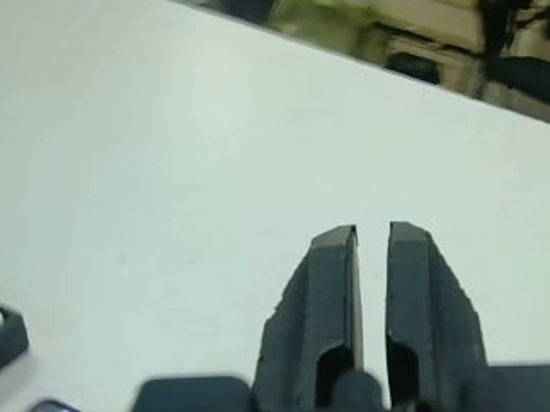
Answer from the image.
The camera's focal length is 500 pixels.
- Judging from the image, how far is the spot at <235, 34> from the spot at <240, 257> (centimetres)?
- approx 44.5 centimetres
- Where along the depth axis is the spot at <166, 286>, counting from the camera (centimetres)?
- About 27.5 centimetres from the camera.
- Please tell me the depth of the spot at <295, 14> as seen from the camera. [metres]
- The depth is 2.434 metres.
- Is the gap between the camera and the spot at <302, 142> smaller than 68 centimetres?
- Yep.
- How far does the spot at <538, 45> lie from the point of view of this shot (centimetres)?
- That's 222.3 centimetres.
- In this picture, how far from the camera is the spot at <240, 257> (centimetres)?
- The camera is 30.1 centimetres from the spot at <240, 257>.
